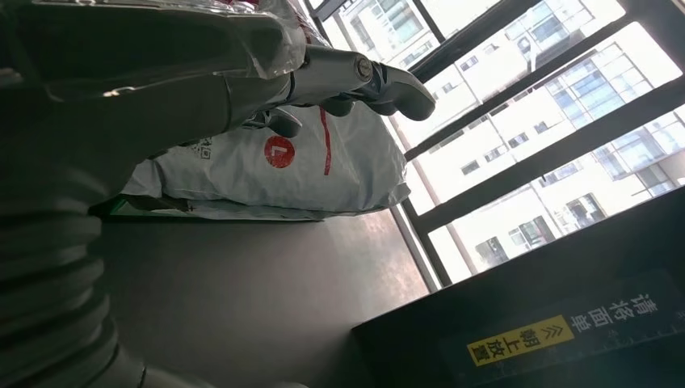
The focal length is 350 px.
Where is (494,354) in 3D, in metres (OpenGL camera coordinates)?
(0.134, -0.144, -0.305)

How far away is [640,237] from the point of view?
10.02 inches

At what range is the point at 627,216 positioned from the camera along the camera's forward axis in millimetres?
259

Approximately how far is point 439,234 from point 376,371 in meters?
2.563

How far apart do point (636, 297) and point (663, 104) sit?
9.148 feet

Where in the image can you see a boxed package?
(274,162)

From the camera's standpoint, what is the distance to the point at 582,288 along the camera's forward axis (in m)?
0.272

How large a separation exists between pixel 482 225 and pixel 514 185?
1.287 feet

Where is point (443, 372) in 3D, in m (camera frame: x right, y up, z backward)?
(0.094, -0.171, -0.327)

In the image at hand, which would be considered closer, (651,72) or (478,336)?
(478,336)

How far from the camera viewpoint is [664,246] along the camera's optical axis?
0.813ft

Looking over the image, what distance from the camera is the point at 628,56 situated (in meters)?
2.368

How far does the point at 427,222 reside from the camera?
2.842 m

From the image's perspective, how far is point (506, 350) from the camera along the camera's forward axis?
30.0 centimetres

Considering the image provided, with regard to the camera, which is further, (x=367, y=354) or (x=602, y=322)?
(x=367, y=354)

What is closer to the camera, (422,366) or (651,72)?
(422,366)

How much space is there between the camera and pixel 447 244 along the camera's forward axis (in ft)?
9.119

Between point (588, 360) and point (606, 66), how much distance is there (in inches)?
115.10
